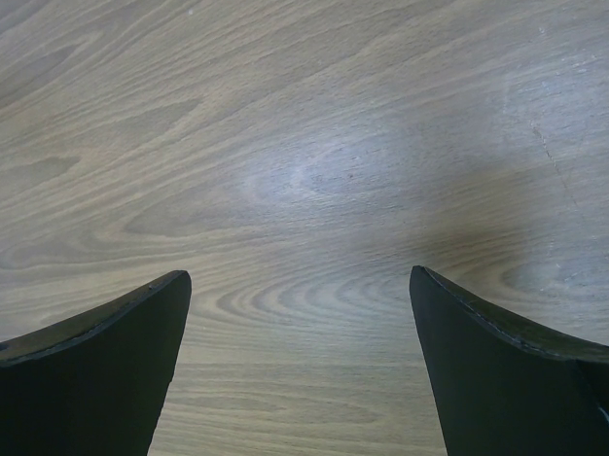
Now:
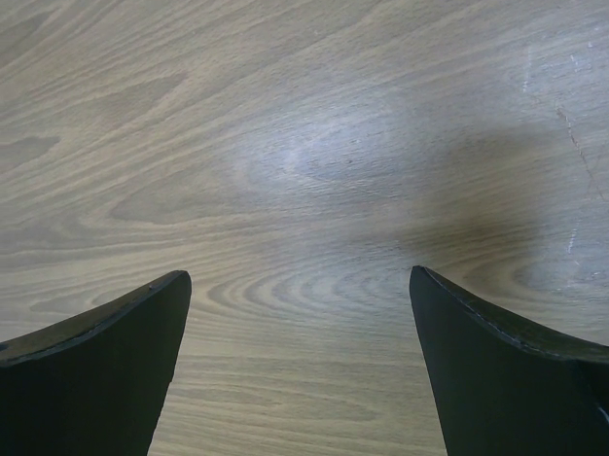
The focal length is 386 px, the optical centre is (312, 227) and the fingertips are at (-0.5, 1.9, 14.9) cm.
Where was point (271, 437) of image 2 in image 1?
[277, 443]
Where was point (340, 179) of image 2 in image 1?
[342, 192]
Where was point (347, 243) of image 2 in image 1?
[348, 251]
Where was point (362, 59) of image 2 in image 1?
[361, 85]
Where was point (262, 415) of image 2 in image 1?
[267, 421]
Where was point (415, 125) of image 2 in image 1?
[409, 143]
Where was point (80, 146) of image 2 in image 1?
[99, 165]
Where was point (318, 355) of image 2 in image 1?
[321, 359]
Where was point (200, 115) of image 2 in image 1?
[214, 135]
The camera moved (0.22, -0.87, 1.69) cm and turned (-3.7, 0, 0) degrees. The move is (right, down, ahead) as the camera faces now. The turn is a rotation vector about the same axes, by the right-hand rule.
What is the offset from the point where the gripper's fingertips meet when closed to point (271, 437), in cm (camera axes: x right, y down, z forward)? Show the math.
Same point in image 1: (277, 443)
Lens distortion: small
Without the rotation = (277, 443) rotated by (3.7, 0, 0) degrees = (278, 411)
Shift in y = 411 - 437 = -26 px
Pixels from centre = 411 - 227 = 184 px
Depth = (focal length * move down - pixels from centre * move ahead) / shift = (386 * (-0.87) - 184 * 1.69) / (-26) = (-335.82 - 310.96) / (-26) = -646.78 / (-26) = 24.9 cm
Right of the camera: about -2.6 cm
Down from the camera: about 13.7 cm
From the fingertips = (right, down, depth) - fingertips = (-2.6, 13.7, 24.9) - (-0.5, 1.9, 14.9) = (-2.1, 11.8, 10.0) cm
Would closing now pinch that exact spot? no
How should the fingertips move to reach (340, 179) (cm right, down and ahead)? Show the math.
Same point in image 1: (342, 192)
Lens distortion: small
Without the rotation = (342, 192) rotated by (3.7, 0, 0) degrees = (342, 167)
Shift in y = 167 - 179 = -12 px
Pixels from centre = 167 - 227 = -60 px
Depth = (focal length * move down - pixels from centre * move ahead) / shift = (386 * (-0.87) - (-60) * 1.69) / (-12) = (-335.82 - (-101.4)) / (-12) = -234.42 / (-12) = 19.5 cm
Right of the camera = (x - centre x) * depth / focal length = (340 - 312) * 19.5 / 386 = 1.4 cm
Down from the camera = (y - centre y) * depth / focal length = (179 - 227) * 19.5 / 386 = -2.4 cm
From the fingertips = (right, down, depth) - fingertips = (1.4, -2.4, 19.5) - (-0.5, 1.9, 14.9) = (1.9, -4.3, 4.6) cm
Would closing now pinch that exact spot? no
